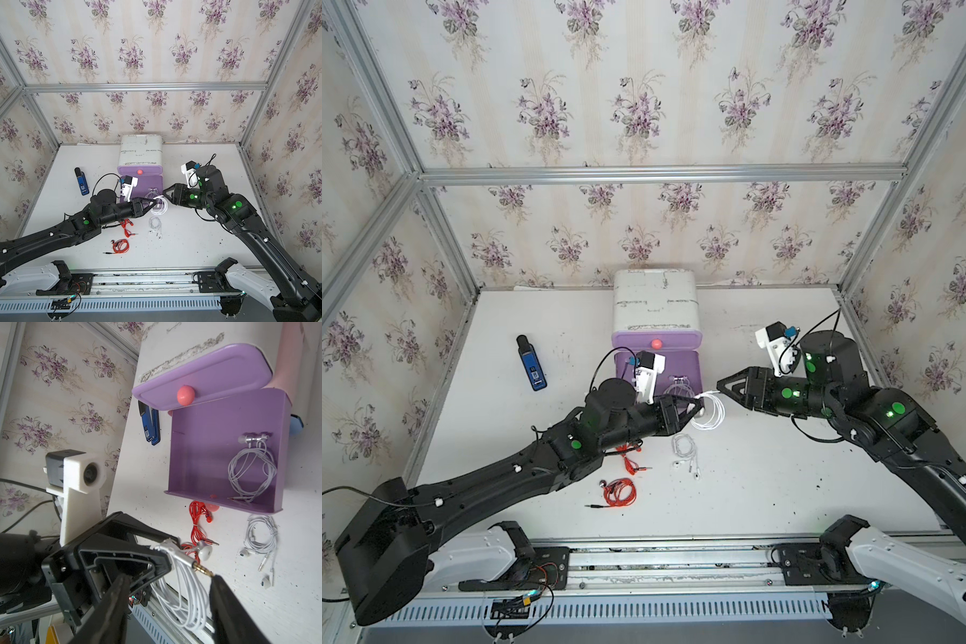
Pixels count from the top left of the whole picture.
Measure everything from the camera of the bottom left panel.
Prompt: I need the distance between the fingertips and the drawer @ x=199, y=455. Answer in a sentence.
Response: Measured at the fingertips, my distance to the drawer @ x=199, y=455 is 11.3 inches.

